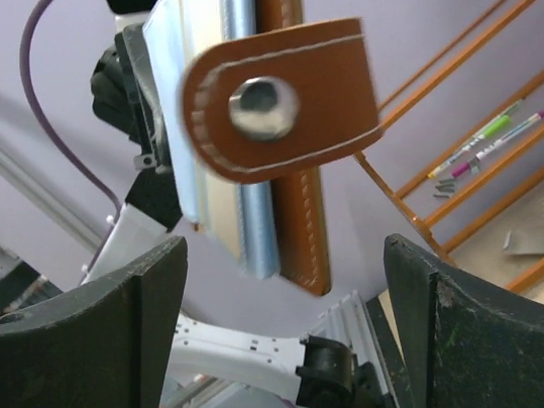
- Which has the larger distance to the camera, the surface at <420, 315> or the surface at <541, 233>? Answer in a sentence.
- The more distant is the surface at <541, 233>.
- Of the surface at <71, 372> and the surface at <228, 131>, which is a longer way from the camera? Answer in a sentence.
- The surface at <228, 131> is the farther one.
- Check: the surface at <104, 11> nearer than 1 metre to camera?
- Yes.
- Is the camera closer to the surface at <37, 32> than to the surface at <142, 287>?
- No.
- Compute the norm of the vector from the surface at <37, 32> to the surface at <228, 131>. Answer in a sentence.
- The distance is about 0.707 metres.
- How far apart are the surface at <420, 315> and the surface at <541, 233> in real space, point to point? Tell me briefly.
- Just about 0.570 metres.
